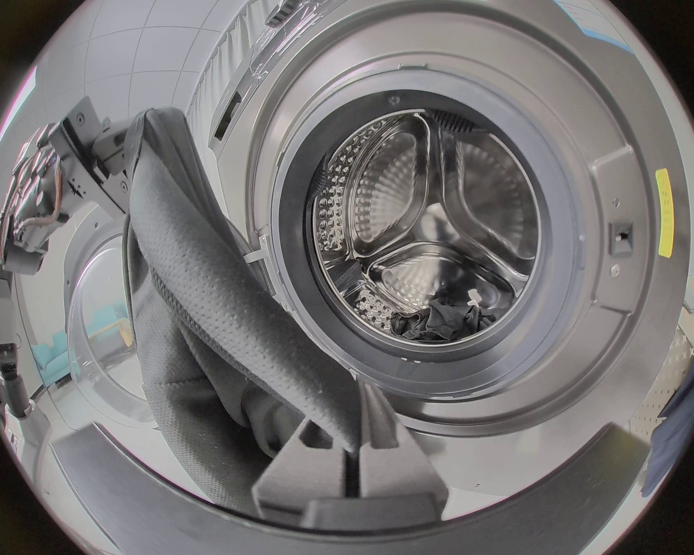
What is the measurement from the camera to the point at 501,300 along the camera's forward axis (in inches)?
13.78

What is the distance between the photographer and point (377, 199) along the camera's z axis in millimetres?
461

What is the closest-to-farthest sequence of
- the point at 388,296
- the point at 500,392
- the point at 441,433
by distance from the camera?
the point at 500,392, the point at 441,433, the point at 388,296

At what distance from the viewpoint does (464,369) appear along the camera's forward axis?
0.546ft

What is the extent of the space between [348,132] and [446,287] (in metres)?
0.433

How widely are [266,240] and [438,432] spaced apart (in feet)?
1.195

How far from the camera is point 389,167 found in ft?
1.344

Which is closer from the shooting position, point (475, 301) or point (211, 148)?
point (211, 148)

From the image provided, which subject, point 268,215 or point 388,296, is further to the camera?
point 388,296

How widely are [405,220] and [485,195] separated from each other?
0.597 feet

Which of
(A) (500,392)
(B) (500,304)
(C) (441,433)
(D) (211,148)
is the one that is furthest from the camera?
(B) (500,304)

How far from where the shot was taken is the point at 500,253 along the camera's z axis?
0.320 meters

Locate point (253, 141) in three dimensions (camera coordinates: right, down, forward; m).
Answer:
(-0.129, -0.185, 0.205)

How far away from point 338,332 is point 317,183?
0.710 ft

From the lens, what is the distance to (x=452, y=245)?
37.3 cm

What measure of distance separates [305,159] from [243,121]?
137 millimetres

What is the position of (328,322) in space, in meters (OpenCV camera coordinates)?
(-0.030, 0.069, 0.281)

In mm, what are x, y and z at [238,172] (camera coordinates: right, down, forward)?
(-177, -169, 253)

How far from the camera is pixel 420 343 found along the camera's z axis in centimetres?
25.9

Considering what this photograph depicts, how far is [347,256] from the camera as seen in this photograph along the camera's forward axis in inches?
21.64

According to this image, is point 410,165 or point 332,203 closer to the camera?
point 410,165

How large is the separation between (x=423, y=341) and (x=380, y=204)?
0.345m

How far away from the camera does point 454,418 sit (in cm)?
17.4
